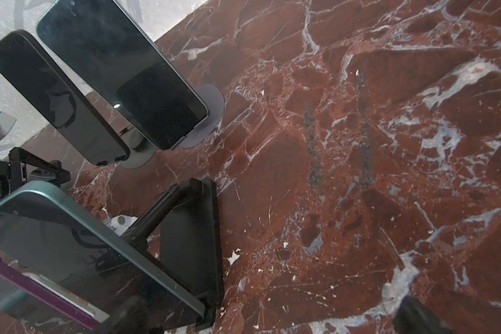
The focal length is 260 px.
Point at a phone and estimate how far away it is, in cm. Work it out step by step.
Position in the image: (87, 29)
Opposite edges: (98, 93), (149, 39)
Size in pixels = √((149 - 98)² + (93 - 39)²) = 74 px
Actual size ≈ 7.0 cm
Distance = focal length × actual size / size in pixels = 260 × 7.0 / 74 = 24.6 cm
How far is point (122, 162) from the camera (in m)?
0.37
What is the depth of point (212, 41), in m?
0.38
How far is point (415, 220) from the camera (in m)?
0.18
